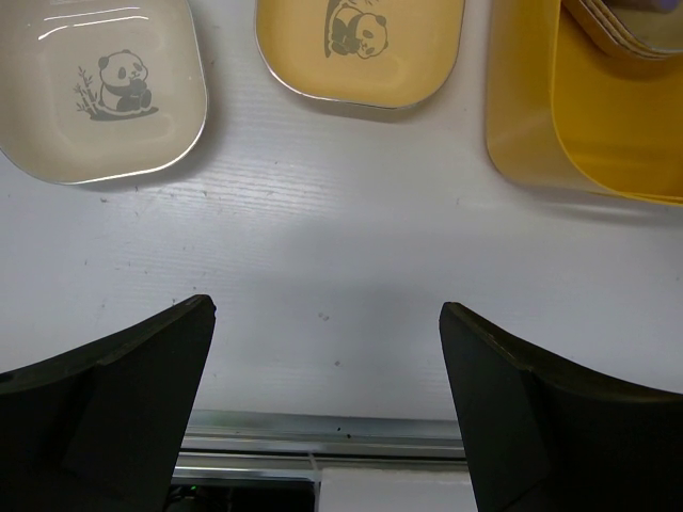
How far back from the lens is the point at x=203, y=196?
12.6 in
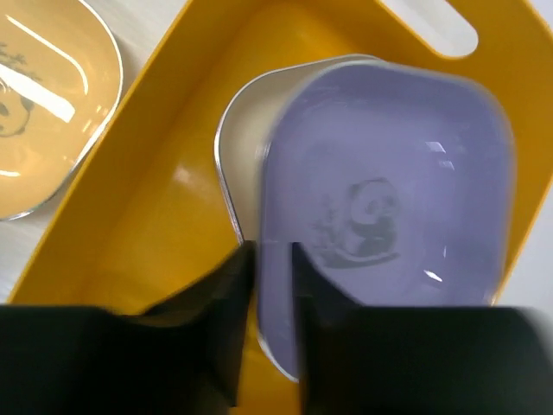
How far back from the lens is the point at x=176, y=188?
9.5 in
